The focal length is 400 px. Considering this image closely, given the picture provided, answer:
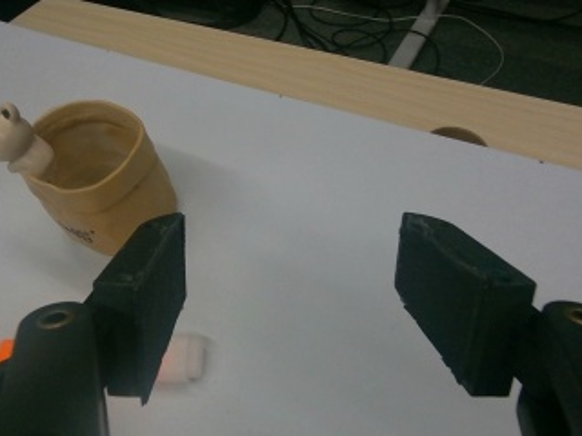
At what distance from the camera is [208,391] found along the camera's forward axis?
209 millimetres

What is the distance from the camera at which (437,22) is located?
57.53 inches

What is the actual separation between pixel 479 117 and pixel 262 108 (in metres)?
0.180

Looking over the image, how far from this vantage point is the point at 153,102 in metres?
0.339

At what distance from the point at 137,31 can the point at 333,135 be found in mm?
284

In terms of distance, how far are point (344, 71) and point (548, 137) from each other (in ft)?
0.580

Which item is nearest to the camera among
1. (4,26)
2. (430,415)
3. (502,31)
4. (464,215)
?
(430,415)

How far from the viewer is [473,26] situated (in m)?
1.446

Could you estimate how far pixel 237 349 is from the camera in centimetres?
22.1

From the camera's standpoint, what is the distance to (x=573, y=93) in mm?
1229

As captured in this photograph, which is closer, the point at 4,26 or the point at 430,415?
the point at 430,415

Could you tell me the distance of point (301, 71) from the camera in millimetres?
383

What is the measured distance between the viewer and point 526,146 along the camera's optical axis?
322mm

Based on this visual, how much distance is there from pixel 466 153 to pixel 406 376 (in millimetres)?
166

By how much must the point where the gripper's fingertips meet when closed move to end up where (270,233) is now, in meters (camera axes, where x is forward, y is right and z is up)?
(0.150, -0.013, -0.004)

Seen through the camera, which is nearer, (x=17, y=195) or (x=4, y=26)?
(x=17, y=195)

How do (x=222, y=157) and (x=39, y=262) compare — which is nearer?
(x=39, y=262)

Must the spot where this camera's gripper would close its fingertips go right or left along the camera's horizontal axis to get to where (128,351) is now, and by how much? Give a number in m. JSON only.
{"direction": "left", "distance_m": 0.026}

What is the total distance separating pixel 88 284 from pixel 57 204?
0.223 ft

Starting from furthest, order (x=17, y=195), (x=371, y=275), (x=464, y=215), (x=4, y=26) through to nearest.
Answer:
(x=4, y=26) → (x=17, y=195) → (x=464, y=215) → (x=371, y=275)

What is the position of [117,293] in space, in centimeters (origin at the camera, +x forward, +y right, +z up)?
(6.4, -2.9, -1.3)

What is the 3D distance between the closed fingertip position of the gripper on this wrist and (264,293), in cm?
13.3

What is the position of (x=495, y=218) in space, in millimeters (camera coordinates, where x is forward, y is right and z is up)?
(263, 129, 0)

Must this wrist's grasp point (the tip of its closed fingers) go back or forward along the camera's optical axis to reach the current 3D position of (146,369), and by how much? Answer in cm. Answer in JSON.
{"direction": "back", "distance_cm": 4.5}

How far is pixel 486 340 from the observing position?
7.3 cm

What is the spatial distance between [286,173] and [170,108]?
12.7 centimetres

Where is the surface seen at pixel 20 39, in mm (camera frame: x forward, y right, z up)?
(406, -297, 198)
